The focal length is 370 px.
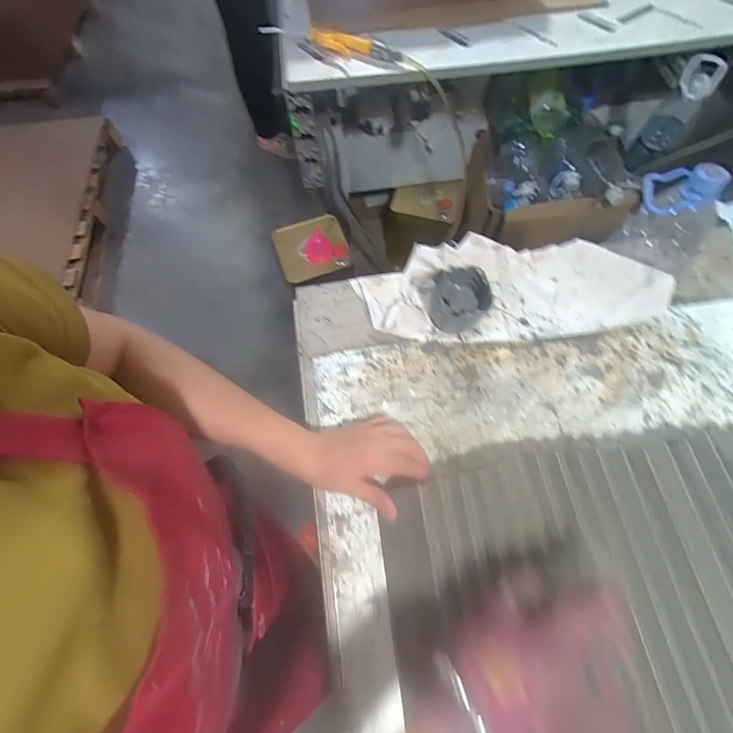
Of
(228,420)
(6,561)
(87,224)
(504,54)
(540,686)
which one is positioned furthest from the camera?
(87,224)

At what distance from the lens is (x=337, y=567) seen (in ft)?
1.232

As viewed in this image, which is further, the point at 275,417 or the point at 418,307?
the point at 418,307

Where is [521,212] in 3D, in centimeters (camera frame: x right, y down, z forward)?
(47.6, -46.9, 116.5)

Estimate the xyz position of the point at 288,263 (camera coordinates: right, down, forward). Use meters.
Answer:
(-0.280, -0.367, 1.355)

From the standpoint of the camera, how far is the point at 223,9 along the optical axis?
5.505ft

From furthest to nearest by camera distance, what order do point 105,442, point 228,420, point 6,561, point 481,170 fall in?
point 481,170, point 228,420, point 105,442, point 6,561

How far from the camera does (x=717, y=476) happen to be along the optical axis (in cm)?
35.7

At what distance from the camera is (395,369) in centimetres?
46.4

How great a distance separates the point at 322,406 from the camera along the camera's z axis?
0.446m

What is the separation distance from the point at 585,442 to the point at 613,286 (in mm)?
212

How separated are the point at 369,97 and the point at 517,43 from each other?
1.517 ft

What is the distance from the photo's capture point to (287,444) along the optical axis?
0.372 meters

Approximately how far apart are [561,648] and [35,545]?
29.8cm

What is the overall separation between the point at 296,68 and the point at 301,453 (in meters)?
0.831

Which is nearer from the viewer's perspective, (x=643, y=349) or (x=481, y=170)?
(x=643, y=349)

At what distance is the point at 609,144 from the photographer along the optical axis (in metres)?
1.134

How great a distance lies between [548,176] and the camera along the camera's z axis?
110.6cm

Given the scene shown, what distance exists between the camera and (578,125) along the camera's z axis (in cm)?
113.1

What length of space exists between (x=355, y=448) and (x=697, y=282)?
514 millimetres

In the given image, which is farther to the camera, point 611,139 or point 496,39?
point 611,139

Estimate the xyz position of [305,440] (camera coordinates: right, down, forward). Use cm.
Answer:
(-6.1, 7.6, 37.6)

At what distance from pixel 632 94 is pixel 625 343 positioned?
1.177m
